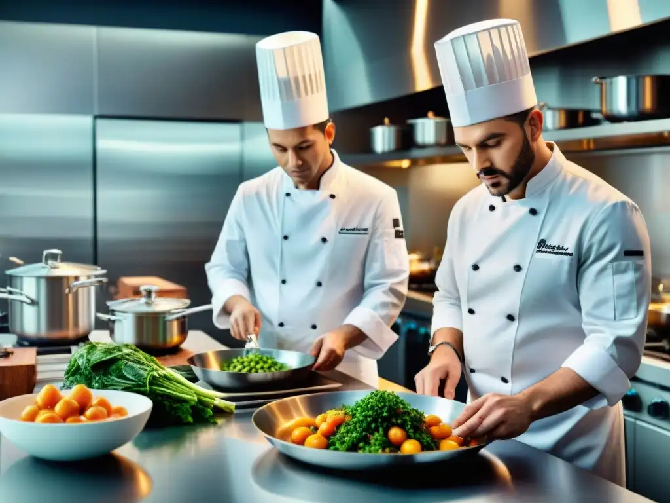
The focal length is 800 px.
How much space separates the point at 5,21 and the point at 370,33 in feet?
7.11

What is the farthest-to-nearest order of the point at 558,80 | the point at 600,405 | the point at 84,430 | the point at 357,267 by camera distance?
the point at 558,80 → the point at 357,267 → the point at 600,405 → the point at 84,430

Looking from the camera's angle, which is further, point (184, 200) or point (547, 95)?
point (184, 200)

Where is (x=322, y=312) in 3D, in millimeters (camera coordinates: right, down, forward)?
(-43, 206, 2713)

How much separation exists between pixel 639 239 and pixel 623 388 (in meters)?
0.33

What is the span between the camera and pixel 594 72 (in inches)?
139

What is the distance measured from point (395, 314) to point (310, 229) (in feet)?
1.41

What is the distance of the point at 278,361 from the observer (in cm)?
214

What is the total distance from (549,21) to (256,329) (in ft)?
5.48

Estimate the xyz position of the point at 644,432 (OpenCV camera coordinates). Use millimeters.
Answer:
(1028, 600, 2643)

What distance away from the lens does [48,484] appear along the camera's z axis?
4.52 ft

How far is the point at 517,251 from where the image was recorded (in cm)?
196

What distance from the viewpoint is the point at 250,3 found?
17.3ft

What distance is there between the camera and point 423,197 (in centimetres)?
477

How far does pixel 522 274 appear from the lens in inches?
76.2

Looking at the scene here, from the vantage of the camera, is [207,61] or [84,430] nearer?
[84,430]

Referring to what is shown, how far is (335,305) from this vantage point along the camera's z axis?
8.89 feet

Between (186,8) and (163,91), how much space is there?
56cm

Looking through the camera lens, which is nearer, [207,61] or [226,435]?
[226,435]

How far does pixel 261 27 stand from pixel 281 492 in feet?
14.5

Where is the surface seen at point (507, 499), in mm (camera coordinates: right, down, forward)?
(281, 403, 1297)

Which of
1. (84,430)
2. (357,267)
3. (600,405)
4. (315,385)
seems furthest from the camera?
(357,267)

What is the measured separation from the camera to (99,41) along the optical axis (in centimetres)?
493
